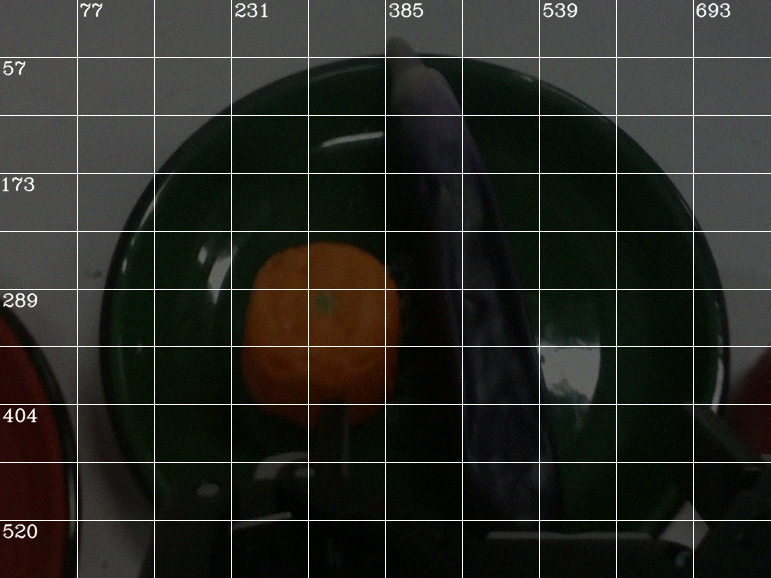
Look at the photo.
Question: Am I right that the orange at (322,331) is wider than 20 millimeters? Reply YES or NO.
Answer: YES

